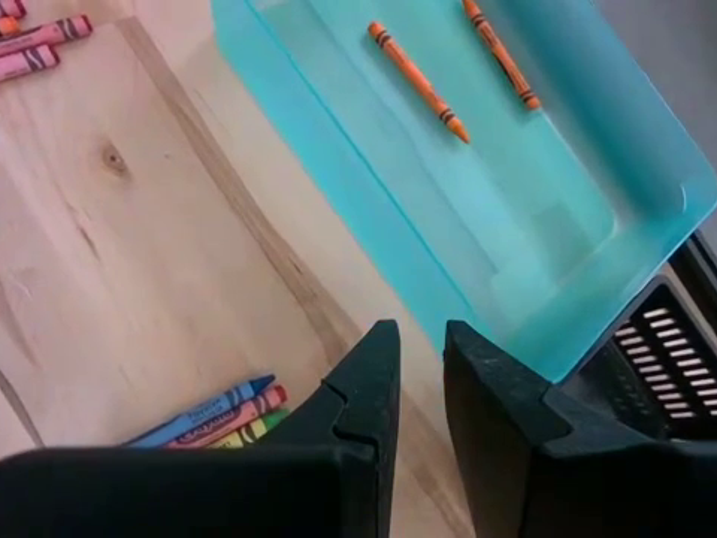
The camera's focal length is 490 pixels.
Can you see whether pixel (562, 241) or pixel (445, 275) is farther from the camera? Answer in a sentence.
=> Of pixel (562, 241) and pixel (445, 275), the more remote from the camera is pixel (562, 241).
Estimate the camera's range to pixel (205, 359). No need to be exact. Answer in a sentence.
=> The distance between the lens and pixel (205, 359) is 23 cm.
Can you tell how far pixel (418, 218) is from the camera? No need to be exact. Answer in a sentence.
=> Pixel (418, 218) lies at roughly 28 cm from the camera.
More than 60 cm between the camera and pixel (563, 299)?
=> no
